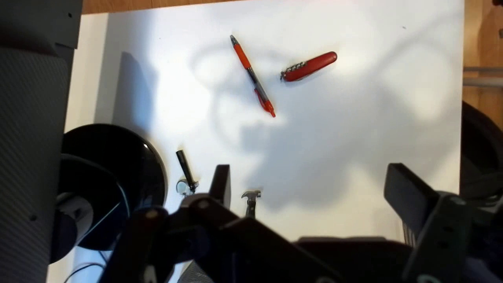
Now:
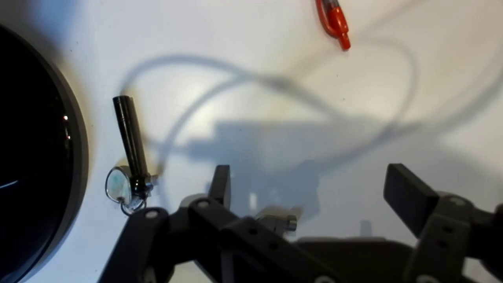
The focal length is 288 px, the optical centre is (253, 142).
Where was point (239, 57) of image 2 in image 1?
[229, 125]
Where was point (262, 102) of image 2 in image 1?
[242, 143]
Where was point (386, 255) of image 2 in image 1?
on the gripper
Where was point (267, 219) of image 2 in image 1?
[249, 194]
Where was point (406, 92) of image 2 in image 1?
[306, 131]
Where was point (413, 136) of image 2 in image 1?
[312, 150]
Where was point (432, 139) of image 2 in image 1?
[320, 151]
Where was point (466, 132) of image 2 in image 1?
[335, 145]
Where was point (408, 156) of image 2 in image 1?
[310, 159]
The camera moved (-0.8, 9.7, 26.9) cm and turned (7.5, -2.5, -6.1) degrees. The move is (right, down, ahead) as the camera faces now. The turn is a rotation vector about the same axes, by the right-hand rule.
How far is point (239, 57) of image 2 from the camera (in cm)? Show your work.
Same point in image 1: (229, 125)
Lens distortion: small
Corrected for the turn = (229, 125) rotated by (-7.5, 2.5, 6.1) degrees = (242, 161)
Parallax in y = 161 − 57 = 104 px
Pixels from centre = 161 − 142 = 19 px
Depth = (focal length × move down − pixels from centre × move ahead) ÷ parallax = (288 × 9.7 − 19 × 26.9) ÷ 104 = (2793.6 − 511.1) ÷ 104 = 2282.5 ÷ 104 = 21.9 cm
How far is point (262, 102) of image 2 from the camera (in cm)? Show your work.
Same point in image 1: (242, 143)
Lens distortion: small
Corrected for the turn = (242, 143) rotated by (-7.5, 2.5, 6.1) degrees = (252, 180)
Parallax in y = 180 − 102 = 78 px
Pixels from centre = 180 − 142 = 38 px
Depth = (focal length × move down − pixels from centre × move ahead) ÷ parallax = (288 × 9.7 − 38 × 26.9) ÷ 78 = (2793.6 − 1022.2) ÷ 78 = 1771.4 ÷ 78 = 22.7 cm
